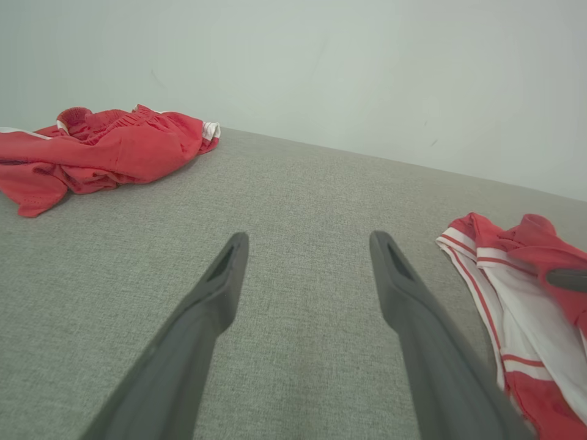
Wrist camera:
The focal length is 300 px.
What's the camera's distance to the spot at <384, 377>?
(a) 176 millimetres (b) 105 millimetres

a

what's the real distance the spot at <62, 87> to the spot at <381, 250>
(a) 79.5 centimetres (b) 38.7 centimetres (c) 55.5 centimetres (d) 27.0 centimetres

a

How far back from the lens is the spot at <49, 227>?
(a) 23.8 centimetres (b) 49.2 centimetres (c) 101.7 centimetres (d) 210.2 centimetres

a

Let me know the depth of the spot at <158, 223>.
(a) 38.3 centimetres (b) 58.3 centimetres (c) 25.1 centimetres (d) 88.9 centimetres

c

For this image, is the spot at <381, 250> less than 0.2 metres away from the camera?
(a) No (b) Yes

b

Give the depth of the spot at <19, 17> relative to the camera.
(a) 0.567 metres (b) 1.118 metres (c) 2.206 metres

a

